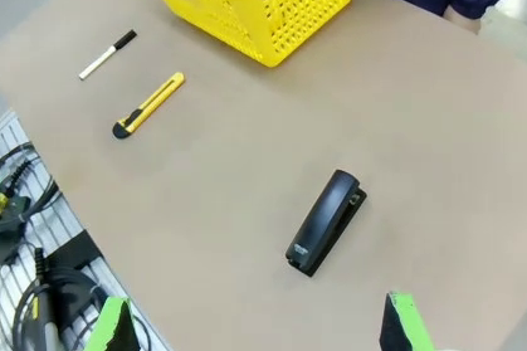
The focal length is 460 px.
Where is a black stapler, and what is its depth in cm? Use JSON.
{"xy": [326, 220], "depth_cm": 48.1}
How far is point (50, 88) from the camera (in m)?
0.828
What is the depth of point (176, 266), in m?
0.554
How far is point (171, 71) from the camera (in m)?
0.745
